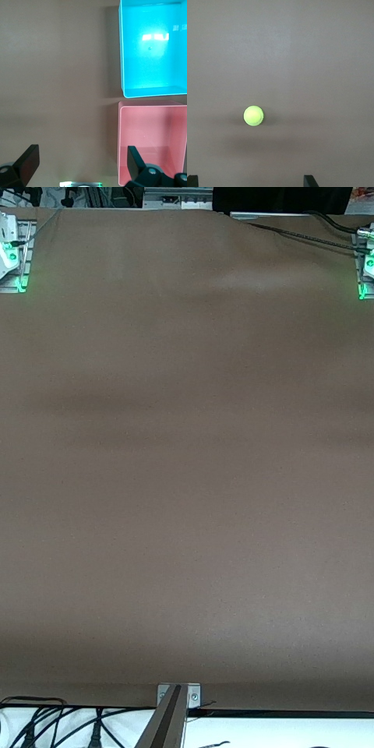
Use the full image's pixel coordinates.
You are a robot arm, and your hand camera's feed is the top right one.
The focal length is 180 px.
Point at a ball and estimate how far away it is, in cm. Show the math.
Pixel: (253, 115)
Edge pixels: (243, 116), (264, 116)
Size in pixels = 264 - 243 = 21 px
Real size ≈ 6.7 cm
Distance from the camera = focal length · real size / size in pixels = 180 · 6.7 / 21 = 57.4 cm
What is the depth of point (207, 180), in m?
0.67
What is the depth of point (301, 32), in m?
0.57
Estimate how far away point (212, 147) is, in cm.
64.4
